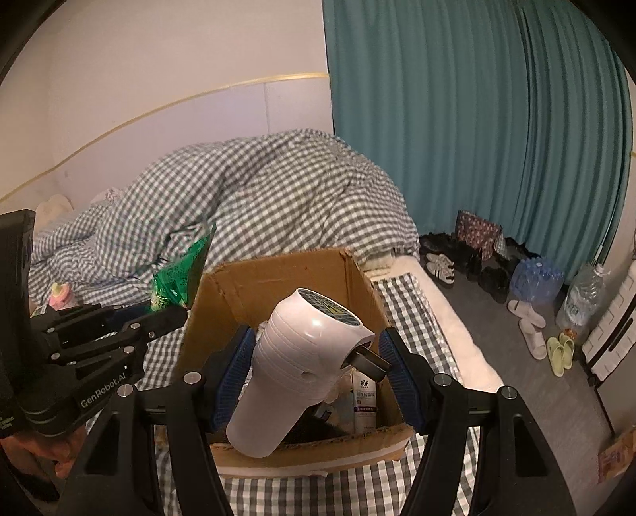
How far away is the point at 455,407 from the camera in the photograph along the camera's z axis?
59mm

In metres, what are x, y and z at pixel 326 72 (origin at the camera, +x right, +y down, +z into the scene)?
(0.045, -0.976, 0.947)

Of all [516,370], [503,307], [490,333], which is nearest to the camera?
[516,370]

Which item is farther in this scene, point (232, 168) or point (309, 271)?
point (232, 168)

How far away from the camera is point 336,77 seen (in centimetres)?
99.0

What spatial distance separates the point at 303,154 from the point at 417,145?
108.8cm

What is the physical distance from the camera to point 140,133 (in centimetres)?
96.9

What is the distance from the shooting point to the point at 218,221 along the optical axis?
469mm

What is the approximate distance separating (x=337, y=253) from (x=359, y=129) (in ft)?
3.679

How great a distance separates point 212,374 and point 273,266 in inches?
11.32

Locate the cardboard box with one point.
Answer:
[357, 286]

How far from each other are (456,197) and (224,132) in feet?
5.049

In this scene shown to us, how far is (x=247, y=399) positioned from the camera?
0.357 feet

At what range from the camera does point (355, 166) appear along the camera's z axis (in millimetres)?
548

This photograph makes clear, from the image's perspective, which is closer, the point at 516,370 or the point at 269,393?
the point at 269,393

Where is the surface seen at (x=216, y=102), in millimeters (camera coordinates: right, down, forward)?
(-518, -838, 970)

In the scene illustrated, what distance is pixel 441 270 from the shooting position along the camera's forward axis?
4.434ft

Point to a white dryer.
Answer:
(302,369)

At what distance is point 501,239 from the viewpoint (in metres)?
1.446
